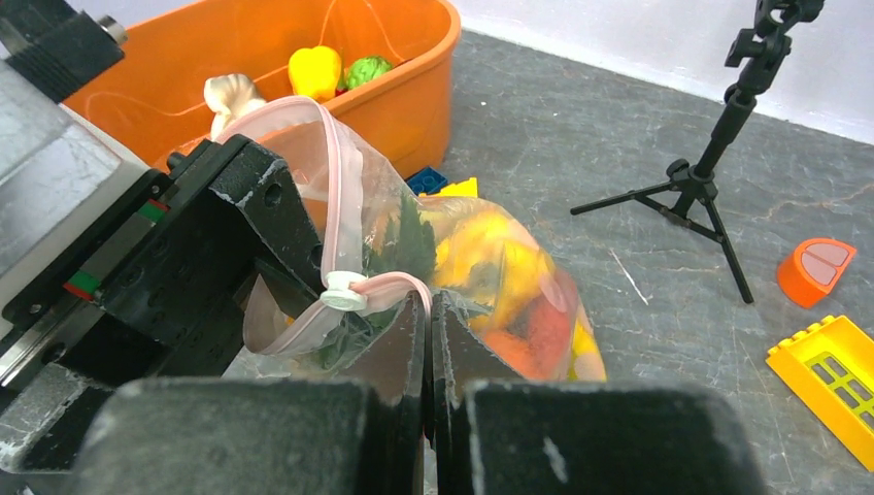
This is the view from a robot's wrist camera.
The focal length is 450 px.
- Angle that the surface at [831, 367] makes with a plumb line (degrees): 73
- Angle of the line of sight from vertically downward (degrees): 35
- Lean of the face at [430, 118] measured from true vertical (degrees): 7
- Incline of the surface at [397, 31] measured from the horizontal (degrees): 87
